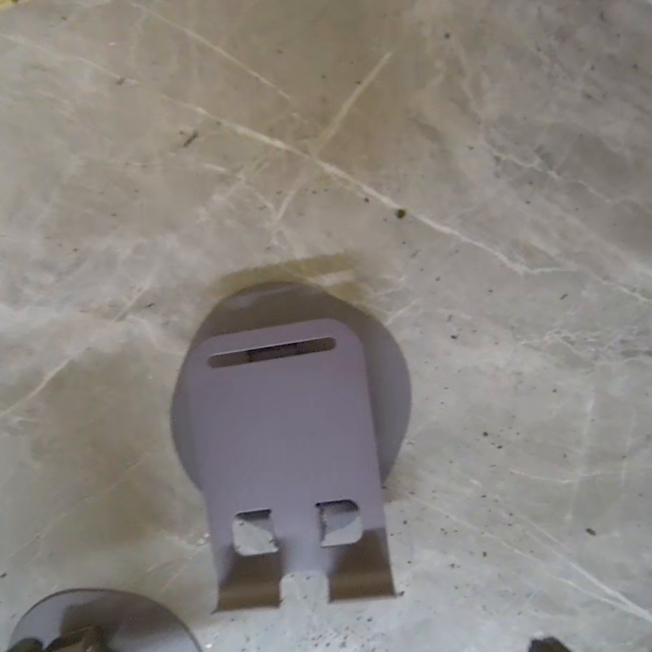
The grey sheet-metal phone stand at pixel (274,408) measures 6.3 cm across.
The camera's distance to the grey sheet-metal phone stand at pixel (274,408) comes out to 16.4 cm.
